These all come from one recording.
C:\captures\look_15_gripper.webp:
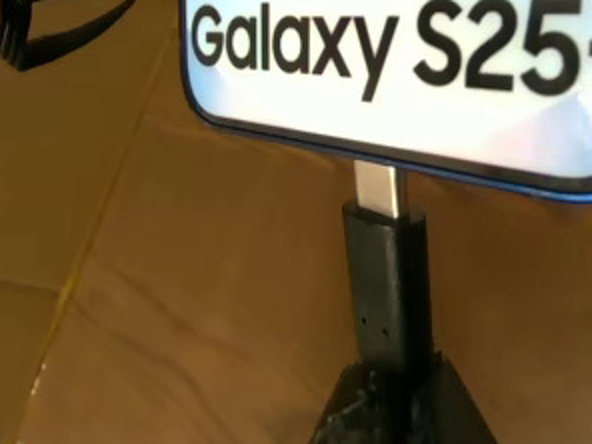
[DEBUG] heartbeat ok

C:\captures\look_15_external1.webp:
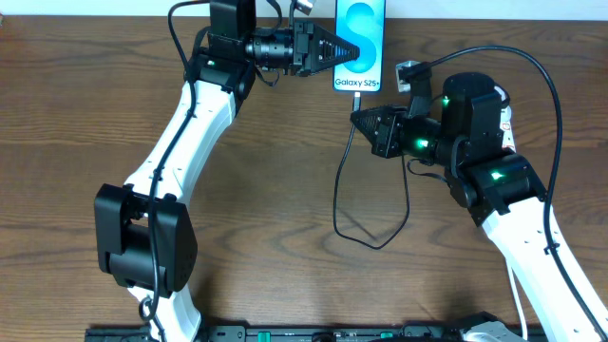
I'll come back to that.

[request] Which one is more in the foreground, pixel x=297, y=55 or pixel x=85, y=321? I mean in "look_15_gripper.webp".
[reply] Pixel x=297, y=55.
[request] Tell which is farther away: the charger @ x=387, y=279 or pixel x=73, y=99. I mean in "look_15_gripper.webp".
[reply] Pixel x=73, y=99.
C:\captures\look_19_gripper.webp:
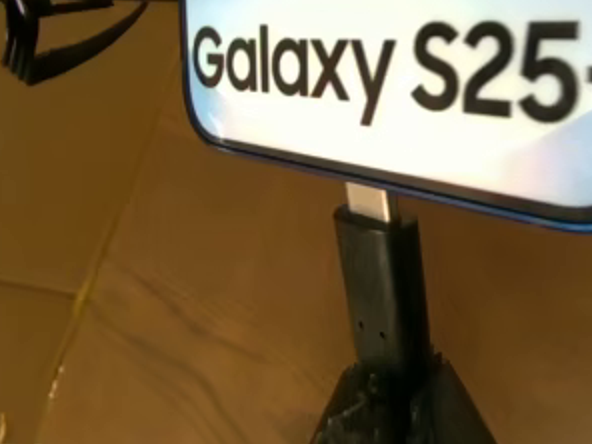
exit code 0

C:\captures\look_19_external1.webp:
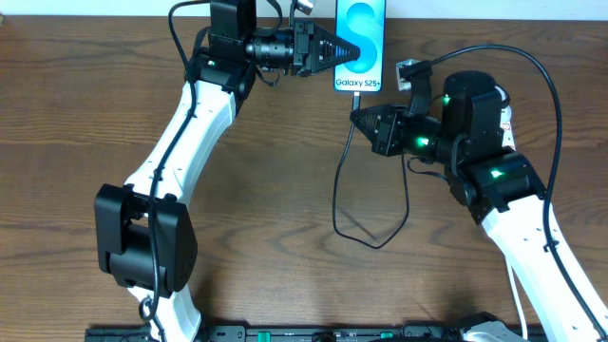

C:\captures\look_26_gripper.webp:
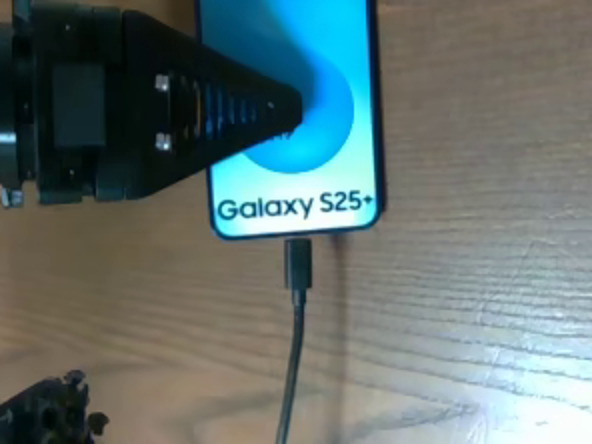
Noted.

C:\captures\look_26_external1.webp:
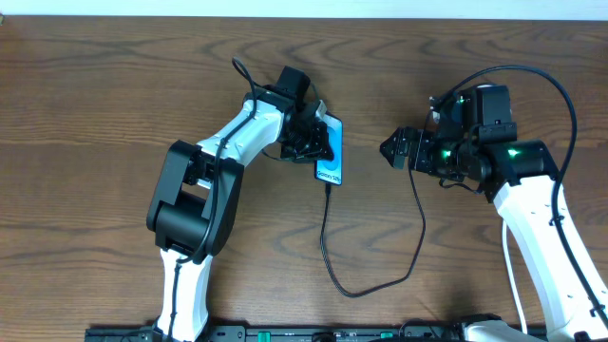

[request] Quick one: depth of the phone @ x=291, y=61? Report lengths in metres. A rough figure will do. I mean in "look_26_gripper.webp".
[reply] 0.28 metres.
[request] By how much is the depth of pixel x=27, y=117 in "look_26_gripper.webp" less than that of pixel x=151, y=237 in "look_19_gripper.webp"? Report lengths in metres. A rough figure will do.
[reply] 0.62 metres.
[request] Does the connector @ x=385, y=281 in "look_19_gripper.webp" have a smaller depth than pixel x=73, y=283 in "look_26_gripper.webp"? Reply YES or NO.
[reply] YES.
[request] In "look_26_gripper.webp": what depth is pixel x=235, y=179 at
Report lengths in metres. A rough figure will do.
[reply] 0.29 metres.
